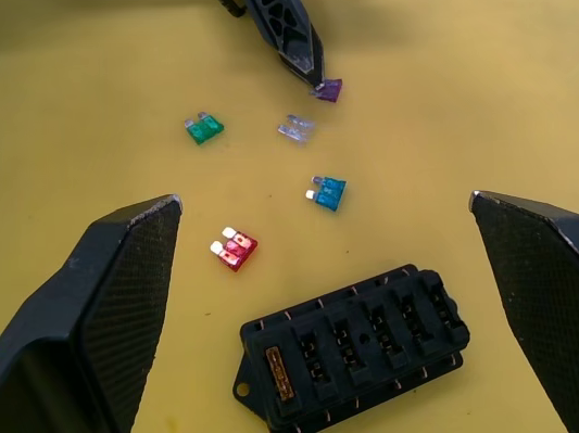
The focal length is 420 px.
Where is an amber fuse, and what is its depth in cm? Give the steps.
Pixel: (279, 373)
Endpoints: (271, 348), (289, 400)
Size in pixels = sqrt((289 - 271)^2 + (400 - 348)^2) = 55 px
Real size ≈ 2.0 cm
Distance = focal length * real size / size in pixels = 420 * 2.0 / 55 = 15.3 cm
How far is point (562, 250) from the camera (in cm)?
6.9
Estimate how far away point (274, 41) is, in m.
0.260
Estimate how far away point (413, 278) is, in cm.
19.9
